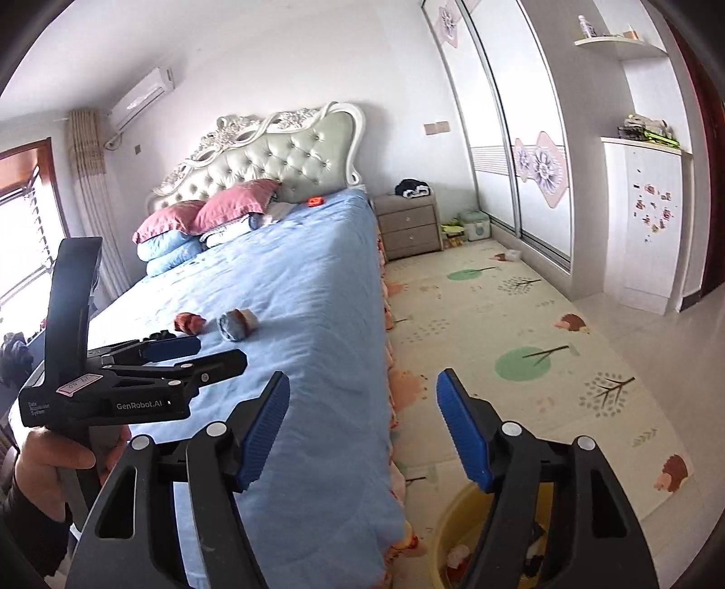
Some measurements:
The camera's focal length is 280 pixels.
Out of the surface at 498,131 and the surface at 335,185, which one is the farther away?
The surface at 335,185 is farther.
The surface at 456,321 vs the surface at 210,310: is the first one farther from the camera? (yes/no)
yes
Less than 4.5 m between the lens and the surface at 146,161? (yes/no)
yes
How far does the camera sit from the surface at 473,358, in m?
I'd say 0.92 m.
